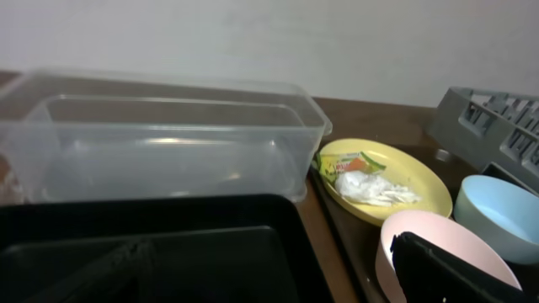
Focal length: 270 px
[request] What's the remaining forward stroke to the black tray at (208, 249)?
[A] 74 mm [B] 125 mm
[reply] B
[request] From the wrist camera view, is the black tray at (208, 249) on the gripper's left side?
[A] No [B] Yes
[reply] B
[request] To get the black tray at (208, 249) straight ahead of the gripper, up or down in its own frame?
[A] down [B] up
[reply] A
